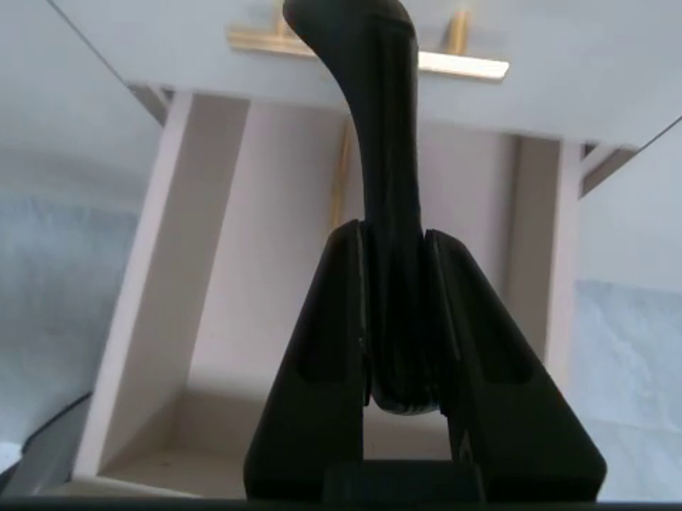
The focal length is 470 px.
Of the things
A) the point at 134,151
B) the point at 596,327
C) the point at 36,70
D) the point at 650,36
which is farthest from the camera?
the point at 596,327

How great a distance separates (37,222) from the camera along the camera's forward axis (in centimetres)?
99.9

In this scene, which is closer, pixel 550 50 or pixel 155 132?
pixel 550 50

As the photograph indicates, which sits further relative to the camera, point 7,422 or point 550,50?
point 7,422

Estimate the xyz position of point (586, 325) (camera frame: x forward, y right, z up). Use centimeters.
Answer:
(83.6, 45.2, -13.0)

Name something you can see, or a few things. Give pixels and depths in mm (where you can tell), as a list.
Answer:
- drawer (215,284): 525 mm
- utensil (374,128)

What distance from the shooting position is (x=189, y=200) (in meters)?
0.44

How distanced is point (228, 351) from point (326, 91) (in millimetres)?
303

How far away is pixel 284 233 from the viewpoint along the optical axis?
0.53 meters

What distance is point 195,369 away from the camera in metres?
0.51

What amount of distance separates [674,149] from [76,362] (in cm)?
103.5

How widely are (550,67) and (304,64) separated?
0.16 metres

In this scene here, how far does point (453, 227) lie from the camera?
51.2 cm

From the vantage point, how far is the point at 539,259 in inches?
15.72

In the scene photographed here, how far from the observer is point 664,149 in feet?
1.22

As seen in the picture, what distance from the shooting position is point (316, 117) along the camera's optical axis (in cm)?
55.7

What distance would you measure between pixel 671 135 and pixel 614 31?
14.8cm

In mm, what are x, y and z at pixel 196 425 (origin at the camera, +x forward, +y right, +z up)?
(504, -154, -182)
